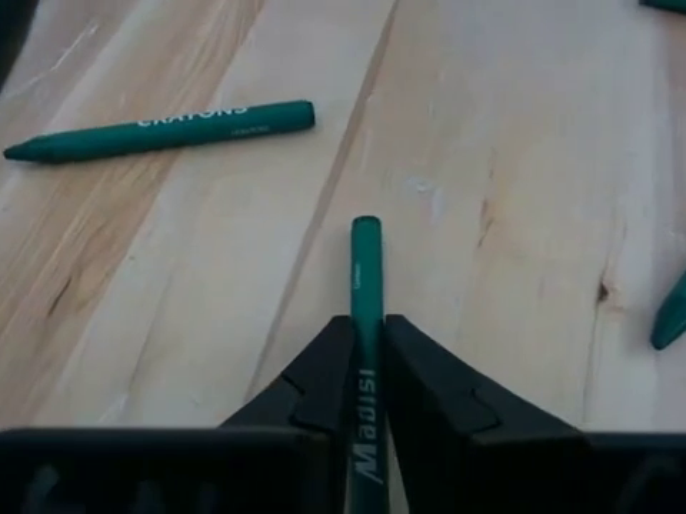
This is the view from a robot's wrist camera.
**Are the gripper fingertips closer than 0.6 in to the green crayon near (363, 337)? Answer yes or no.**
No.

